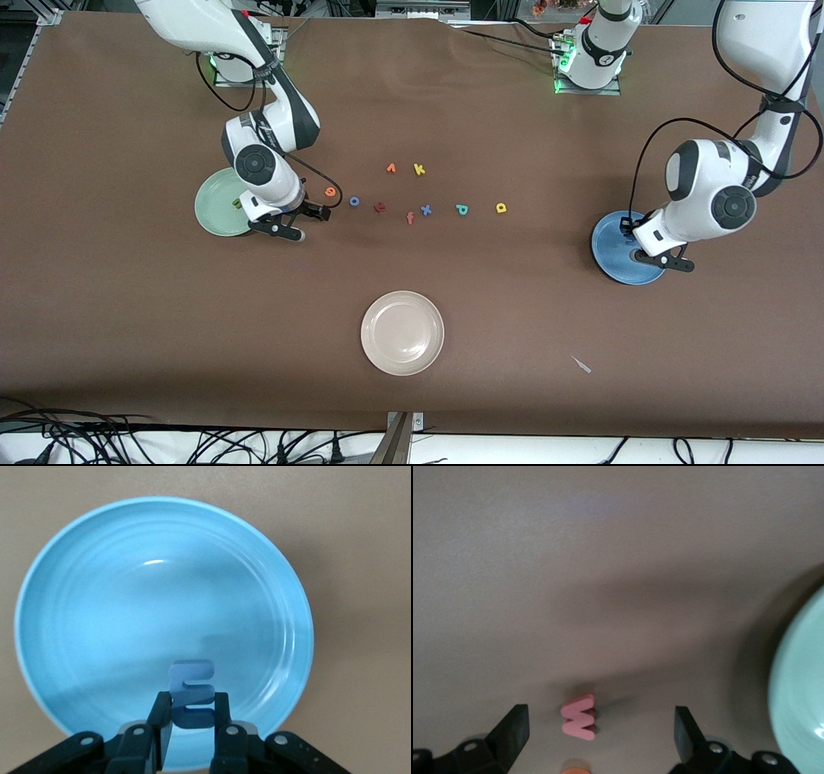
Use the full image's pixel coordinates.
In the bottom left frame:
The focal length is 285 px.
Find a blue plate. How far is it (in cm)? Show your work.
Pixel: (112, 590)
Opposite edges: (14, 619), (311, 615)
Span in pixels = √((311 − 14)² + (619 − 615)²) = 297 px
Physical span ≈ 19.0 cm
Distance = focal length × physical span / span in pixels = 285 × 19.0 / 297 = 18.2 cm
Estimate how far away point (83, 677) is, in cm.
20.9
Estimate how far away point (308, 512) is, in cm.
19.0
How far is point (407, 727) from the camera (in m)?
0.234
